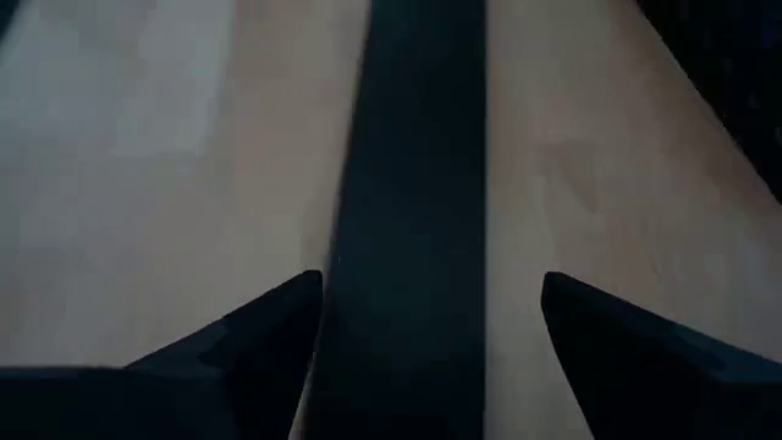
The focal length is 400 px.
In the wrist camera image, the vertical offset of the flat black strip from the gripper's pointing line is 0.010 m up.
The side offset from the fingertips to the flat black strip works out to 0.005 m left.
